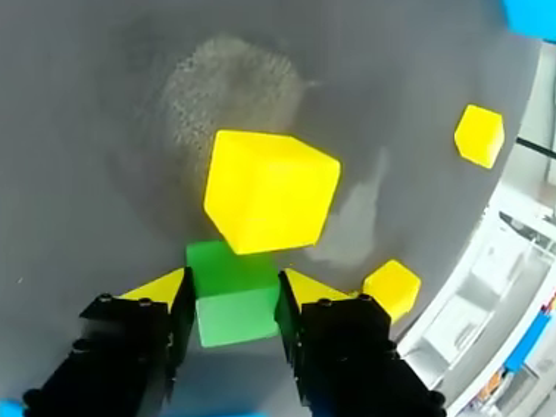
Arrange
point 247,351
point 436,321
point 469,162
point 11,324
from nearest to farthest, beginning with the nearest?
point 11,324 < point 247,351 < point 469,162 < point 436,321

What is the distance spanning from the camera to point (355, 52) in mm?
103

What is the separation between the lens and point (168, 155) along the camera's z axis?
8.8 centimetres

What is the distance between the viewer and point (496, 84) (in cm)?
17.7

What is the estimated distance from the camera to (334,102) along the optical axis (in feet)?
0.358

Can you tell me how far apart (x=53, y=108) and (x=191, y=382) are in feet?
0.529

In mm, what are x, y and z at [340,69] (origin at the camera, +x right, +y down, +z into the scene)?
(24, -49, 104)

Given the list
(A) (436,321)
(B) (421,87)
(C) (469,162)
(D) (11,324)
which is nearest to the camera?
(D) (11,324)

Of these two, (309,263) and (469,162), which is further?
(469,162)

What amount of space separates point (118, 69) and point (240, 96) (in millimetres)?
38

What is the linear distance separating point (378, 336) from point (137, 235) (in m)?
0.080

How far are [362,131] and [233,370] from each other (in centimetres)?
15.1

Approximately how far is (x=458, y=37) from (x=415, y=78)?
48mm

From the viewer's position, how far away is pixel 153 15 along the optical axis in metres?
0.066

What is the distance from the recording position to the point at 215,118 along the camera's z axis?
0.294 feet

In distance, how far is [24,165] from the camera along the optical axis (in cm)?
6.6

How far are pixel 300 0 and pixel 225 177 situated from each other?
0.062 metres

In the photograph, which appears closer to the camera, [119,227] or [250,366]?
[119,227]

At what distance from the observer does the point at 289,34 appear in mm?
88

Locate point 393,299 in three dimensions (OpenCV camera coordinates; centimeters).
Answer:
(7.3, 5.9, 18.2)

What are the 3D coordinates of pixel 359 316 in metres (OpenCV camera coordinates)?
(0.024, 0.031, 0.084)

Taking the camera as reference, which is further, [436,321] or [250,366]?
[436,321]

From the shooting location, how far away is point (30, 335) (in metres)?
0.090
